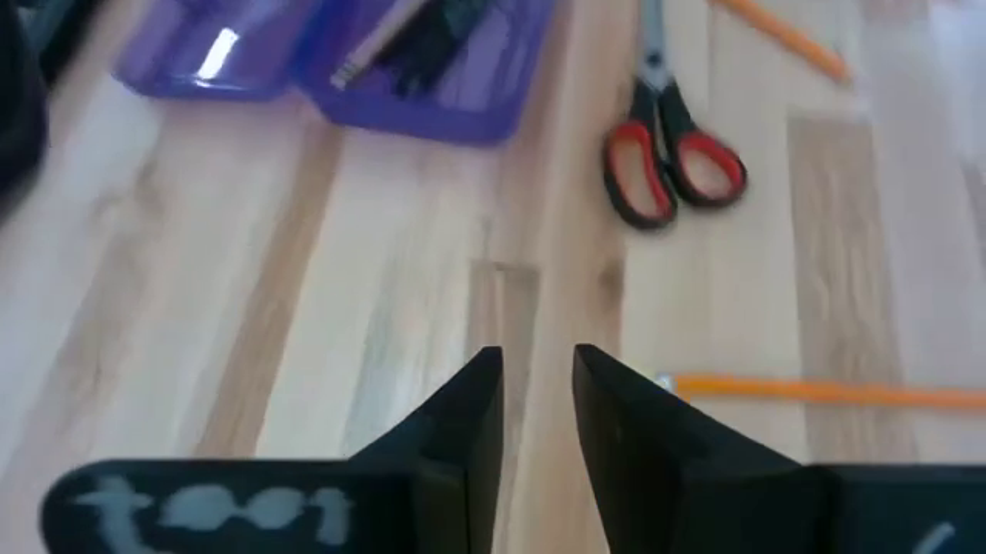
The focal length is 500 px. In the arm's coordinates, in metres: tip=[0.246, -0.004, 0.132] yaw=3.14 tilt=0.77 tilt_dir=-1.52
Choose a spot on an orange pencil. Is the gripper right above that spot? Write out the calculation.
Orange pencil: at (823, 59)
Going straight down, the gripper lands at: (536, 442)
Gap right in the picture: about 0.182 m
Gap up in the picture: about 0.218 m
Picture right, in the arm's axes = (cos(yaw), sin(yaw)) = (cos(3.14), sin(3.14)) = (-1.000, 0.002)
Picture up, in the arm's axes = (-sin(yaw), cos(yaw)) = (-0.002, -1.000)
Move = gap right * picture right + gap up * picture up = 0.182 * (-1.000, 0.002) + 0.218 * (-0.002, -1.000) = (-0.182, -0.218) m
Target = tip + move = (0.246, -0.004) + (-0.182, -0.218) = (0.064, -0.222) m
Length of the move = sqrt((-0.182)^2 + (-0.218)^2) = 0.284 m
Lined up (within 0.02 m)? 0.284 >= 0.02, so no
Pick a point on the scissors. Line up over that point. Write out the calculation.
Scissors: at (697, 171)
Going straight down, the gripper lands at: (536, 442)
Gap right in the picture: about 0.096 m
Gap up in the picture: about 0.144 m
Picture right, in the arm's axes = (cos(yaw), sin(yaw)) = (cos(3.14), sin(3.14)) = (-1.000, 0.002)
Picture up, in the arm's axes = (-sin(yaw), cos(yaw)) = (-0.002, -1.000)
Move = gap right * picture right + gap up * picture up = 0.096 * (-1.000, 0.002) + 0.144 * (-0.002, -1.000) = (-0.096, -0.144) m
Target = tip + move = (0.246, -0.004) + (-0.096, -0.144) = (0.150, -0.148) m
Length of the move = sqrt((-0.096)^2 + (-0.144)^2) = 0.173 m
Already lined up (within 0.02 m)? 0.173 >= 0.02, so no
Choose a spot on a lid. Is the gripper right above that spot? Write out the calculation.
Lid: at (210, 48)
Going straight down, the gripper lands at: (536, 442)
Gap right in the picture: about -0.220 m
Gap up in the picture: about 0.267 m
Picture right, in the arm's axes = (cos(yaw), sin(yaw)) = (cos(3.14), sin(3.14)) = (-1.000, 0.002)
Picture up, in the arm's axes = (-sin(yaw), cos(yaw)) = (-0.002, -1.000)
Move = gap right * picture right + gap up * picture up = -0.220 * (-1.000, 0.002) + 0.267 * (-0.002, -1.000) = (0.219, -0.267) m
Target = tip + move = (0.246, -0.004) + (0.219, -0.267) = (0.465, -0.271) m
Length of the move = sqrt(0.219^2 + (-0.267)^2) = 0.345 m
Lined up (within 0.02 m)? 0.345 >= 0.02, so no
